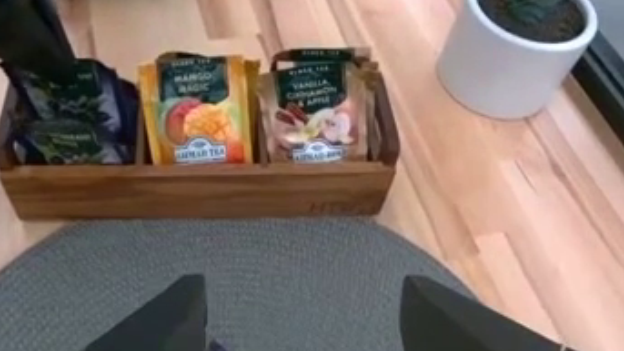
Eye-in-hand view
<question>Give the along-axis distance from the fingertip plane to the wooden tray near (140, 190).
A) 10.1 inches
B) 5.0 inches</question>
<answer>A</answer>
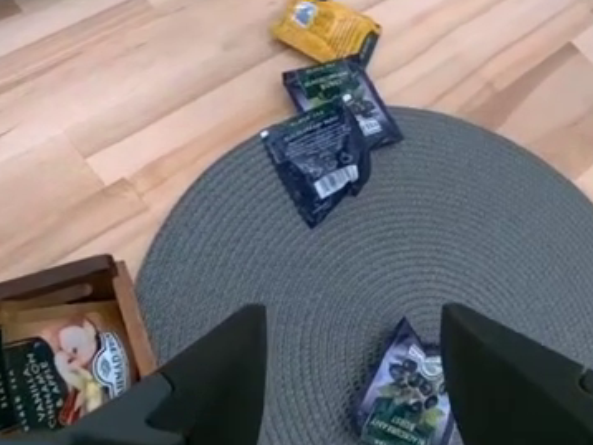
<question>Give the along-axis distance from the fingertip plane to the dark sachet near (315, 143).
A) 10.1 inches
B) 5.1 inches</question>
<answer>A</answer>
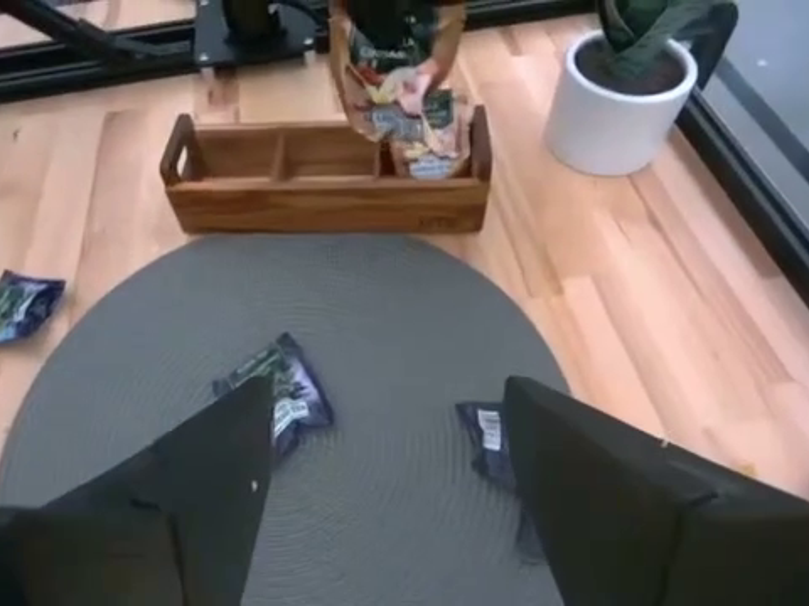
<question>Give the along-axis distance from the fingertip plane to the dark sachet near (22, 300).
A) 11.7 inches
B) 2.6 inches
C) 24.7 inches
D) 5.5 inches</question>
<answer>A</answer>
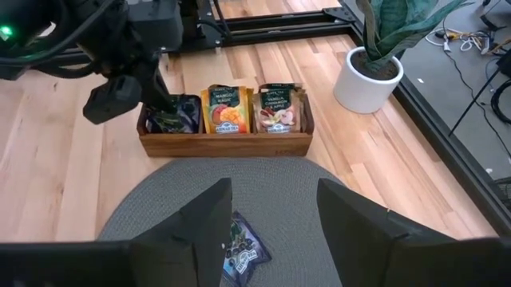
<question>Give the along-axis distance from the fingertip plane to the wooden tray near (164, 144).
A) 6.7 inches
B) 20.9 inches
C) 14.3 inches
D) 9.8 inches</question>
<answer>D</answer>
